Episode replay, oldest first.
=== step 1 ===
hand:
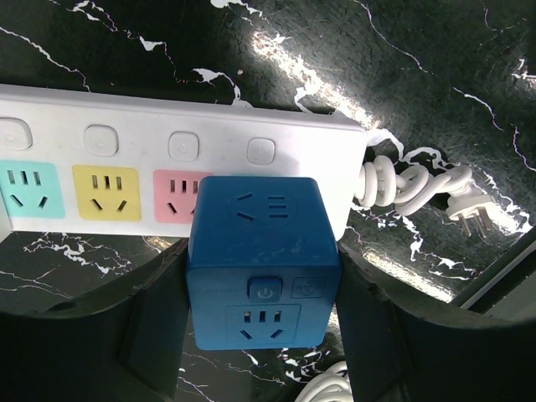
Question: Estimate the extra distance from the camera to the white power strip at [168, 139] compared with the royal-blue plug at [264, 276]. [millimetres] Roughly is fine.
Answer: 51

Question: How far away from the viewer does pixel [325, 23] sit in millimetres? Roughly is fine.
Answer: 182

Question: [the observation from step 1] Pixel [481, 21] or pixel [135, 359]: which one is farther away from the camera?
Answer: pixel [481, 21]

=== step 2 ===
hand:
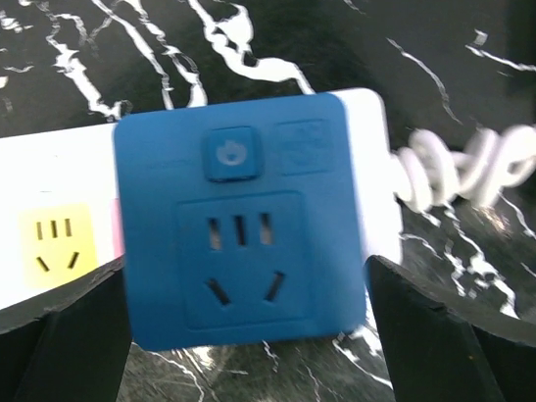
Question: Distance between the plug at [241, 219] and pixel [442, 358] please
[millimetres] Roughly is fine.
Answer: 60

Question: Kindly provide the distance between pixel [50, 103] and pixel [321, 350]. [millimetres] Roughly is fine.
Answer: 184

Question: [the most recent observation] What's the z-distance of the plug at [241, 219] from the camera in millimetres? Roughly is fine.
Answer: 93

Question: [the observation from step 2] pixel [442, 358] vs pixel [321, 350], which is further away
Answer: pixel [321, 350]

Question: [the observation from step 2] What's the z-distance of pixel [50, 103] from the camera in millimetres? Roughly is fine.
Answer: 193

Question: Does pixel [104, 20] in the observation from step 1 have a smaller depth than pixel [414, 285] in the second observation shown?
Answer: No.

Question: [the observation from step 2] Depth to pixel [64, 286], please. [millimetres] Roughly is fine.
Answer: 102

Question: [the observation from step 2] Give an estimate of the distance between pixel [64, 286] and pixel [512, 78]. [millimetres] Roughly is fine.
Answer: 213

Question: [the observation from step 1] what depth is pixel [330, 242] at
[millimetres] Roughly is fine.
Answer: 129

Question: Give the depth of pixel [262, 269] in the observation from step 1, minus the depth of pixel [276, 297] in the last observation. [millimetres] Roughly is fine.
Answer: 26

